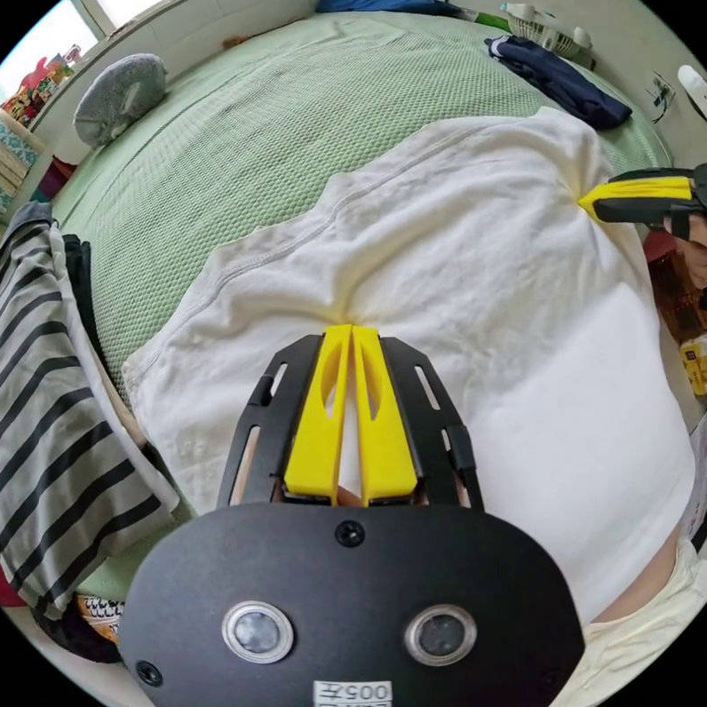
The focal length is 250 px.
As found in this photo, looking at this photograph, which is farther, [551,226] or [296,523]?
[551,226]

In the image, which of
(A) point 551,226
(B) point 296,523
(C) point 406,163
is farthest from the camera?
(C) point 406,163

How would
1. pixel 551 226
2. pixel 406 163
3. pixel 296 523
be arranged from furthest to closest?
1. pixel 406 163
2. pixel 551 226
3. pixel 296 523

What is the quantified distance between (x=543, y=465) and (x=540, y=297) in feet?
0.44

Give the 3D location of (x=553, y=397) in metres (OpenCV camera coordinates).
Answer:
(0.153, 0.035, 0.154)

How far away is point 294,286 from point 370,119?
0.734ft

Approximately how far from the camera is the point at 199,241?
222mm

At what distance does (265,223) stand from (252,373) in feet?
0.47

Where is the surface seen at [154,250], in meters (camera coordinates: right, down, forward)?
(-0.245, -0.123, 0.232)

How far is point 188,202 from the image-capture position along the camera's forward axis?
0.24 meters

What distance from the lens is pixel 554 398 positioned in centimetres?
15.3

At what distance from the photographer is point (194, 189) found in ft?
0.79

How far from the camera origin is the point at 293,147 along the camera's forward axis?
8.90 inches

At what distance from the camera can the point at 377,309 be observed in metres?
0.18

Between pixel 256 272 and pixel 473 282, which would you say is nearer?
pixel 473 282

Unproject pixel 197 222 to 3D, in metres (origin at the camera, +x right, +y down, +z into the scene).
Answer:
(-0.178, -0.148, 0.228)

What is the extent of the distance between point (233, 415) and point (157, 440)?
83mm

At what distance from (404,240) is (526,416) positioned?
165 mm

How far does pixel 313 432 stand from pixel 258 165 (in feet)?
0.99

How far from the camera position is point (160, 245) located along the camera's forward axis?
231 mm

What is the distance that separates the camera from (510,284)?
167 mm

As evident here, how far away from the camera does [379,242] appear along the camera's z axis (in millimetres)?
186

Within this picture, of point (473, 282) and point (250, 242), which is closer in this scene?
point (473, 282)
